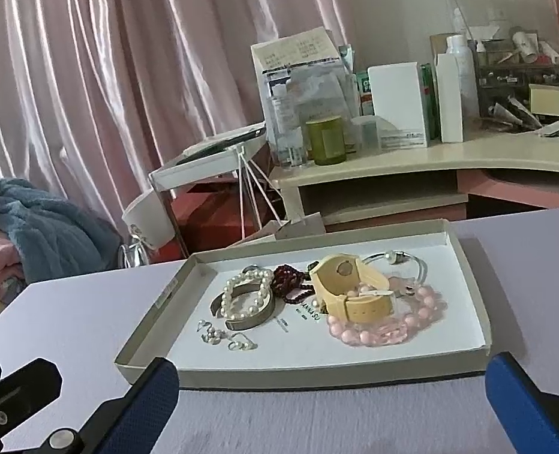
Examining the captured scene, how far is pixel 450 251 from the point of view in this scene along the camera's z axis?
1.115ft

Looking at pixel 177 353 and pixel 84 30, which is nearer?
pixel 177 353

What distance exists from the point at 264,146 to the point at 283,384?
613 mm

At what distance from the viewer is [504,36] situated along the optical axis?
790mm

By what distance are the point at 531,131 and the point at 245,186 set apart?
2.204 ft

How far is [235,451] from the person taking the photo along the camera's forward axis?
0.210m

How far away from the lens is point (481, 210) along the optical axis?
2.348ft

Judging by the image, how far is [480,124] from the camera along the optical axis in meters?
0.808

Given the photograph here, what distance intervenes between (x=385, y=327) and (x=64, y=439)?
0.246 metres

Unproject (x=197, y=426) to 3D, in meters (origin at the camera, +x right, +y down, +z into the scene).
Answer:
(-0.065, 0.143, 0.238)

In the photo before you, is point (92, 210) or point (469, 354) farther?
point (92, 210)

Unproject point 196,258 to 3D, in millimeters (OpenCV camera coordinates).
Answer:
(-102, 38, 446)

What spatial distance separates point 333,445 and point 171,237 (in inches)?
25.41

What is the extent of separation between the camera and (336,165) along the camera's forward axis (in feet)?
2.463

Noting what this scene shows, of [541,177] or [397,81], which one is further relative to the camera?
[397,81]

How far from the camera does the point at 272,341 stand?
303 millimetres

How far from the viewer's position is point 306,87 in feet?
2.504

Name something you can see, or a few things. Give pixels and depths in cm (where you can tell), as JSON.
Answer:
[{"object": "shallow grey cardboard tray", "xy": [148, 322], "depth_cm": 34.1}, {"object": "yellow watch strap", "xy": [351, 286]}, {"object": "pink bead bracelet", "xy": [388, 328]}, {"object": "pearl bracelet", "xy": [246, 290]}, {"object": "dark red bead bracelet", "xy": [291, 280]}]
